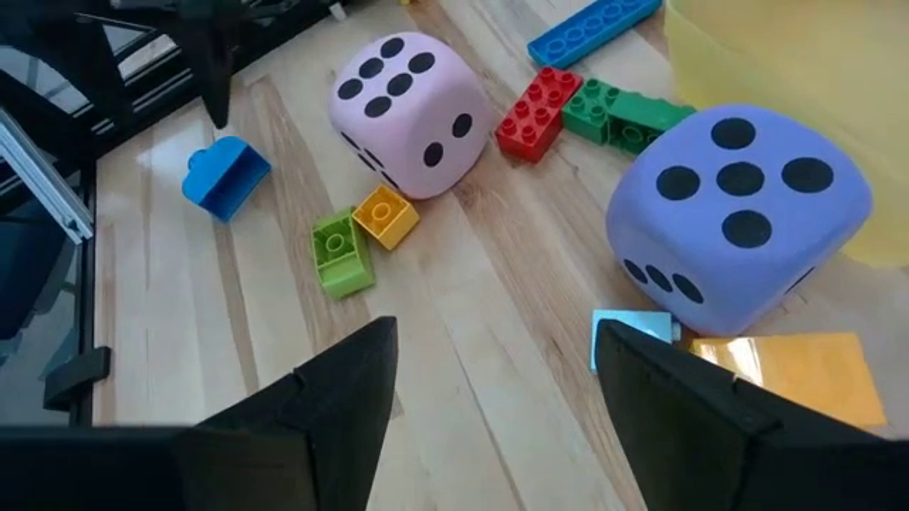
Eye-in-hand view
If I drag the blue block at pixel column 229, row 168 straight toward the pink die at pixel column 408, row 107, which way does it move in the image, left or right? right
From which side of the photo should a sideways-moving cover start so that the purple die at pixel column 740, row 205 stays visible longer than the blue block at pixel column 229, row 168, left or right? left
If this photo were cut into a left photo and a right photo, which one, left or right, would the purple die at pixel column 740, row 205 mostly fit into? right
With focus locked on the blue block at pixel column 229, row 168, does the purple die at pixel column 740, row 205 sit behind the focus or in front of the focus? in front of the focus
